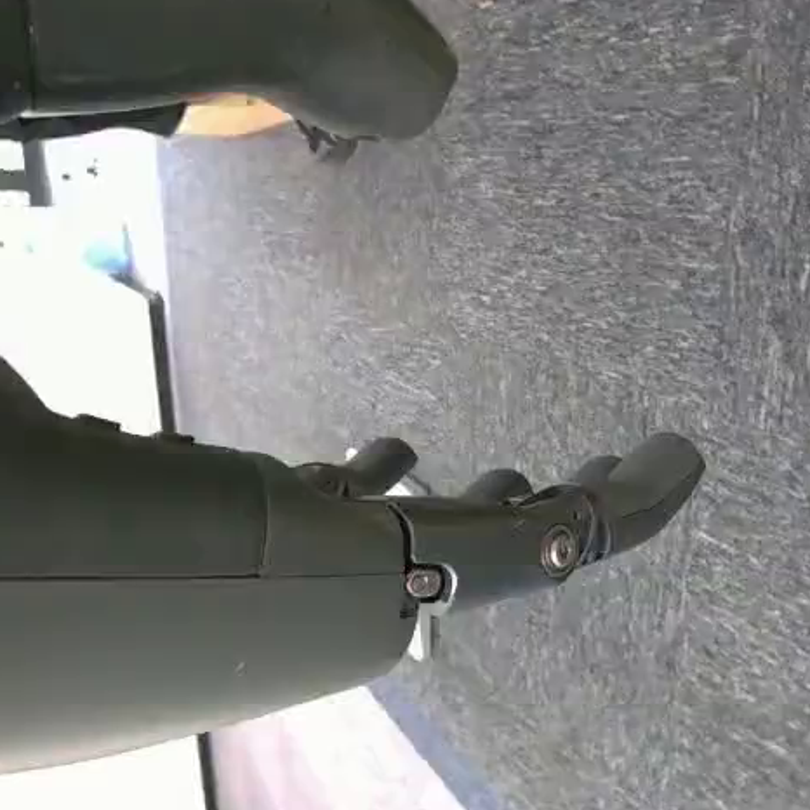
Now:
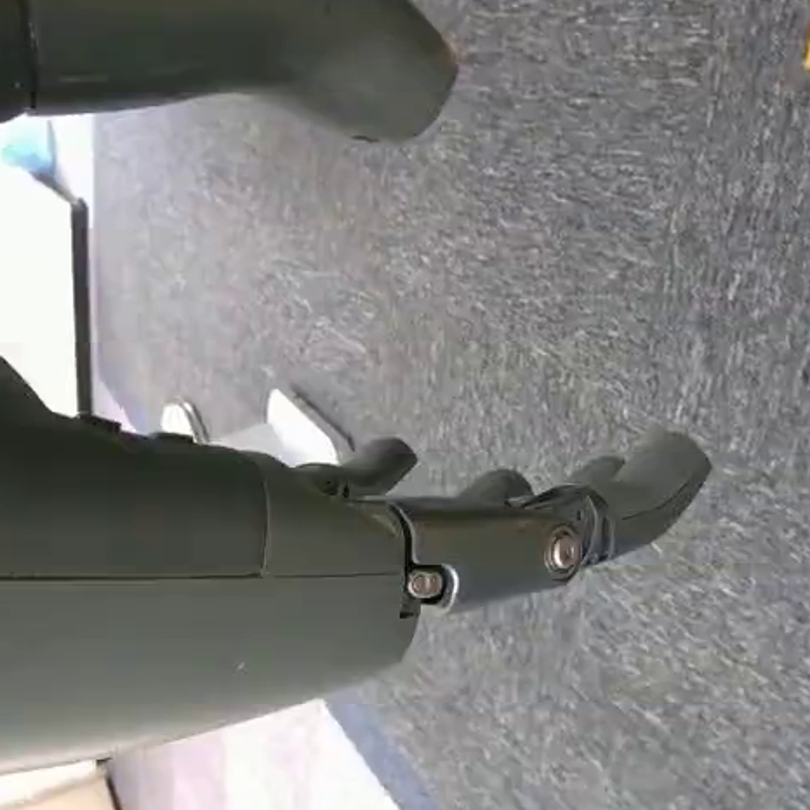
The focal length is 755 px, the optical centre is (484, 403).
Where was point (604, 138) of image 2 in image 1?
[650, 149]
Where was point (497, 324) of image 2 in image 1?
[563, 352]
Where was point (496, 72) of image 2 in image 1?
[534, 104]
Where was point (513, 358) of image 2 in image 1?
[583, 385]
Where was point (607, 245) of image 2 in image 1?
[665, 256]
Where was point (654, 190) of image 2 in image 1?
[707, 192]
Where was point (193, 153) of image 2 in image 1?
[255, 233]
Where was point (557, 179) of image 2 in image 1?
[607, 198]
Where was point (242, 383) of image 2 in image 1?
[319, 447]
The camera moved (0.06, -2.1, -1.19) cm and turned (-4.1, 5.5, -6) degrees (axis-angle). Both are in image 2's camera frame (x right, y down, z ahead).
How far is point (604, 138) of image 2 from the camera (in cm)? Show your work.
Same point in image 1: (650, 149)
Lens distortion: small
With the camera's turn undone = (650, 149) rotated by (4.1, -5.5, 6) degrees = (607, 108)
Shift in y = 108 - 138 = -30 px
Pixels from centre = 108 - 403 = -295 px
Depth = (focal length * move down - pixels from centre * move ahead) / shift = (755 * (-2.1) - (-295) * (-1.19)) / (-30) = (-1585.5 - 351.05) / (-30) = -1936.55 / (-30) = 64.6 cm
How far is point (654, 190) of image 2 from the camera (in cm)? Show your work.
Same point in image 1: (707, 192)
Lens distortion: small
With the camera's turn undone = (707, 192) rotated by (4.1, -5.5, 6) degrees = (657, 159)
Shift in y = 159 - 190 = -31 px
Pixels from centre = 159 - 403 = -244 px
Depth = (focal length * move down - pixels from centre * move ahead) / shift = (755 * (-2.1) - (-244) * (-1.19)) / (-31) = (-1585.5 - 290.36) / (-31) = -1875.86 / (-31) = 60.5 cm
